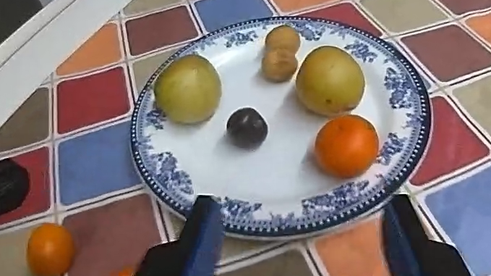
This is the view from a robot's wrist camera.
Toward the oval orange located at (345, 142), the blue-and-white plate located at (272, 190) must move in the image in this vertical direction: up.
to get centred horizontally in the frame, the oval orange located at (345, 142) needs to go left.
